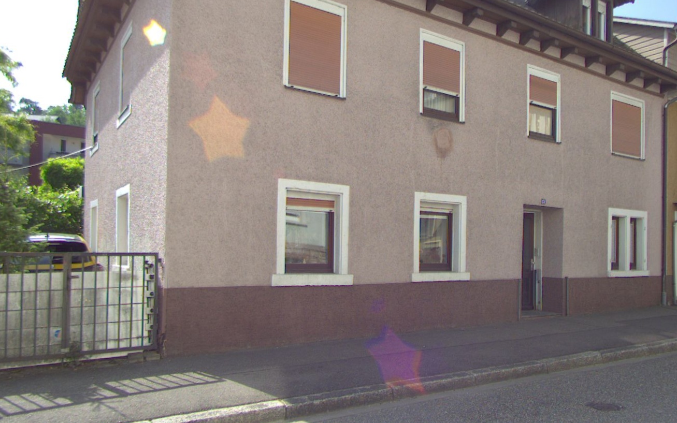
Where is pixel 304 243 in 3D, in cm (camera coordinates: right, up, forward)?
(-55, -49, 811)

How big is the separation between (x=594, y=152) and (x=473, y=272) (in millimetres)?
4547

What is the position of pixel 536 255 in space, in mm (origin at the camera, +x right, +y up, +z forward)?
(4298, -926, 11122)

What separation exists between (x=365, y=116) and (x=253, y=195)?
2.30m

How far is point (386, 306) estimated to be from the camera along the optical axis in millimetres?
8255

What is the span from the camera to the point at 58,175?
2235cm

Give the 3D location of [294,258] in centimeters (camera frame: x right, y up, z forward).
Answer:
(-71, -72, 814)

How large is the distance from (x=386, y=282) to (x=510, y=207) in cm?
330

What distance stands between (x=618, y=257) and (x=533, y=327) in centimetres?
461

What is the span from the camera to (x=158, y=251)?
6.31 meters

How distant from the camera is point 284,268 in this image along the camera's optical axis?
294 inches

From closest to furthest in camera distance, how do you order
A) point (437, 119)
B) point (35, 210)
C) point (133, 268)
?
point (133, 268), point (437, 119), point (35, 210)

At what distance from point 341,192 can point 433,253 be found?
266cm

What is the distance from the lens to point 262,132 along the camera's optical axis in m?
7.11

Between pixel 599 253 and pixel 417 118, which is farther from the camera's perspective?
pixel 599 253

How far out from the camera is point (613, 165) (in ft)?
39.7

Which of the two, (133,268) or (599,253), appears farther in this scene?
(599,253)

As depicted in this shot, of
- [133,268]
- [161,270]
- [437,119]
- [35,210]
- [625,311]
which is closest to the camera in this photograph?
[161,270]

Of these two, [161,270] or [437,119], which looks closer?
[161,270]

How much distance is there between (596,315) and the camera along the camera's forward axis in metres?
10.4

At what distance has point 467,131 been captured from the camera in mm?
9338

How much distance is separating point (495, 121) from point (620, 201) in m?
4.65

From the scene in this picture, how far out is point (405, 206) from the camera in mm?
8511
